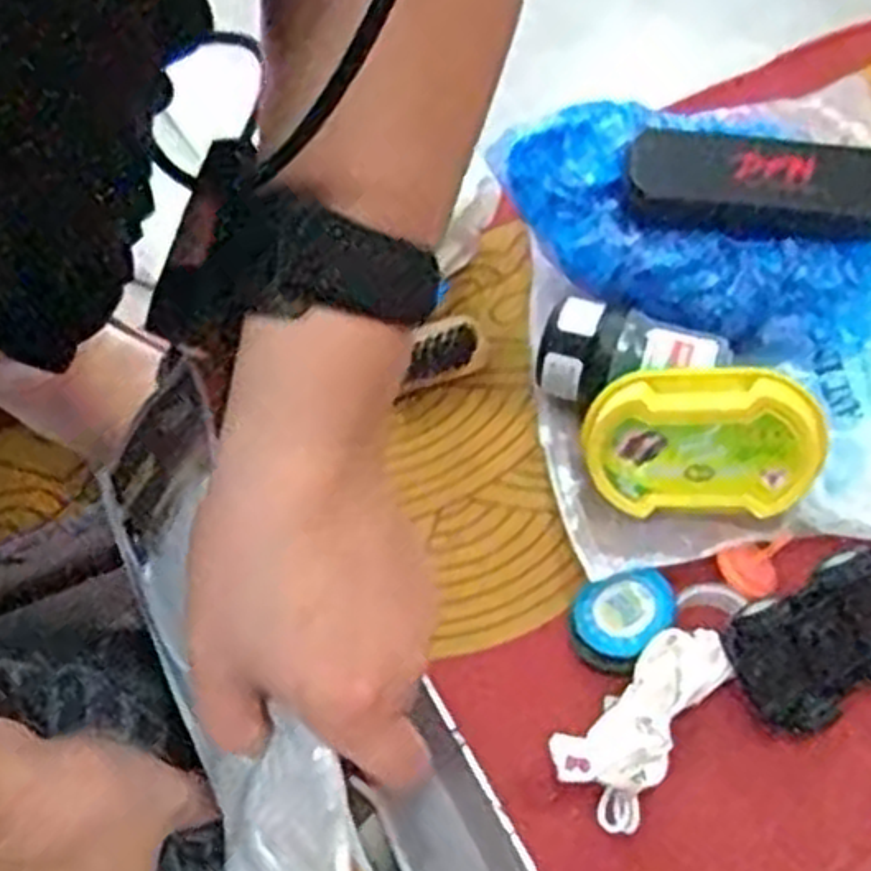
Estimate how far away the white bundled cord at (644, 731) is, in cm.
50.7
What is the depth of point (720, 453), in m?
0.53
